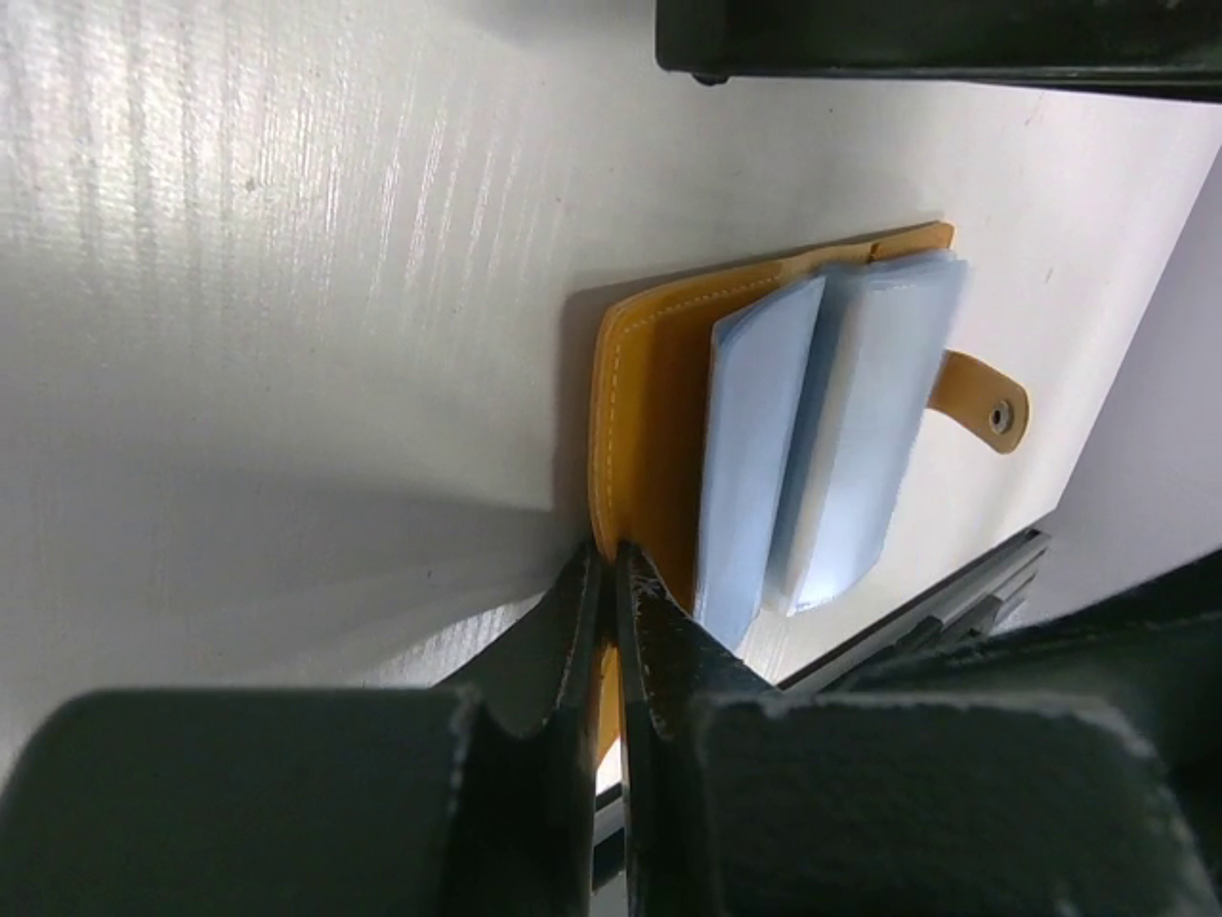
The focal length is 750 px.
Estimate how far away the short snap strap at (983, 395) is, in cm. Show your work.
Physical span ≈ 1.7 cm
Edge pixels: (965, 426), (997, 372)
Span in the image = √((997 − 965)² + (426 − 372)²) = 63 px
Depth = focal length × physical span / span in the image = 750 × 1.7 / 63 = 20.2 cm
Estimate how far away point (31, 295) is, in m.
0.067
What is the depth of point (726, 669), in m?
0.083
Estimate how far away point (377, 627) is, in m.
0.115
